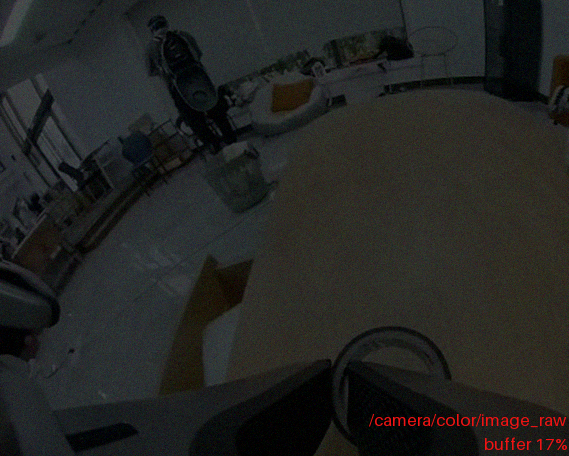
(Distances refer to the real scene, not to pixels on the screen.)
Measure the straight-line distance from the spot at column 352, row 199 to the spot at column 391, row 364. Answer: about 17.9 cm
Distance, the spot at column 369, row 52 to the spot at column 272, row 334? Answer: about 330.2 cm
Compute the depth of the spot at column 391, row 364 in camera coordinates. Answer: about 11.0 cm
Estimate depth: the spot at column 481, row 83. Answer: about 186.8 cm
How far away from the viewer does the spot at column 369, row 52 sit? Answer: about 230.7 cm
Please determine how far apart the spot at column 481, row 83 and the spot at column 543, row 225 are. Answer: about 334.9 cm
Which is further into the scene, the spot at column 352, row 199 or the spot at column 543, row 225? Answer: the spot at column 352, row 199
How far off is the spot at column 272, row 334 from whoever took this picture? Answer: about 16.1 cm
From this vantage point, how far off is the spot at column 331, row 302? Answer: about 15.9 cm
